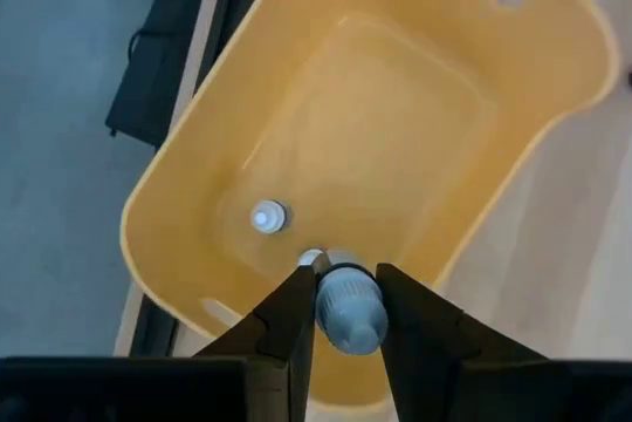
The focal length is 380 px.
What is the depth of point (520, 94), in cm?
21.2
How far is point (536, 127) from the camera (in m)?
0.195
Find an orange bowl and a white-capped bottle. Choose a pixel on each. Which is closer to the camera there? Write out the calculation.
Orange bowl: at (427, 140), depth ≈ 23.4 cm
White-capped bottle: at (269, 217), depth ≈ 20.0 cm
Comparison: 20.0 < 23.4
Closer to the camera: white-capped bottle
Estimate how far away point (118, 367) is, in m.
0.034
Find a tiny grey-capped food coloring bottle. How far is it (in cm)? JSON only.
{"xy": [348, 311], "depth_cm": 8.3}
